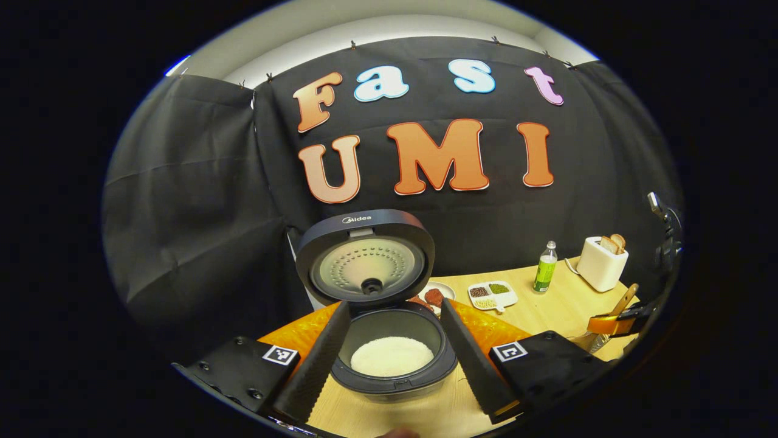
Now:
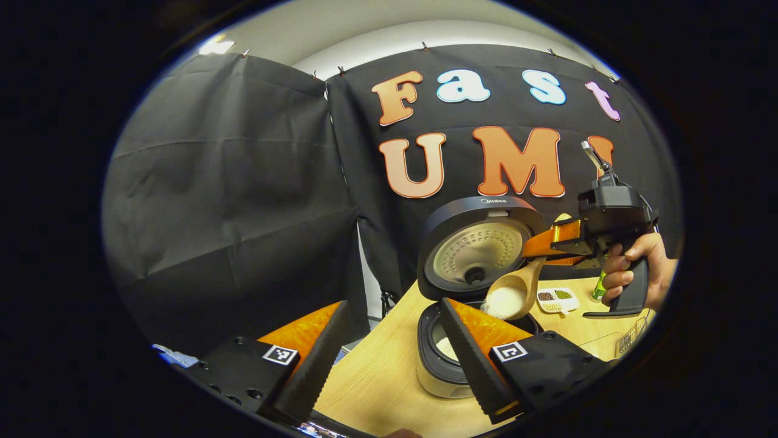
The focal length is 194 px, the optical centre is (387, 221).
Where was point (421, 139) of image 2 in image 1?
[336, 143]
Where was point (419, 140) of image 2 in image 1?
[334, 144]
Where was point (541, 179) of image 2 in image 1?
[461, 173]
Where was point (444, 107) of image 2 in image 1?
[360, 107]
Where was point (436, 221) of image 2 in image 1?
[303, 243]
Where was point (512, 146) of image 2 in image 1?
[428, 142]
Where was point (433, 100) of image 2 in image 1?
[350, 101]
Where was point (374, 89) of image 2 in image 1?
[295, 94]
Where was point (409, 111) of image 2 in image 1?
[326, 114]
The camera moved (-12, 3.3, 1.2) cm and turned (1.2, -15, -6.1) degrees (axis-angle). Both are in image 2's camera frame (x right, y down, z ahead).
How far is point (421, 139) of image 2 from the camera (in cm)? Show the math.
In image 1: (336, 143)
Lens distortion: too large to triangulate
Depth by eye ≈ 74.6 cm
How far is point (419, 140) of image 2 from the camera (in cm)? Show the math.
In image 1: (334, 144)
Lens distortion: too large to triangulate
Depth by eye ≈ 75.0 cm
